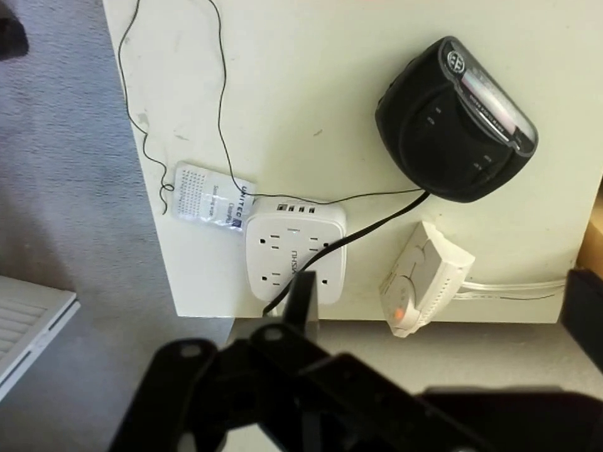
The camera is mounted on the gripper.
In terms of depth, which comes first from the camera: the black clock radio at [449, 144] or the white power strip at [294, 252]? Should be the black clock radio.
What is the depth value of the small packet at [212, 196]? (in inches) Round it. Maybe 18 inches.
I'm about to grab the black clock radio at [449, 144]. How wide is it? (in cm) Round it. Something like 13 centimetres.
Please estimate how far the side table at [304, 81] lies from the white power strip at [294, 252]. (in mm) About 161 millimetres.
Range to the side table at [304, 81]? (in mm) The side table at [304, 81] sits about 413 millimetres away.
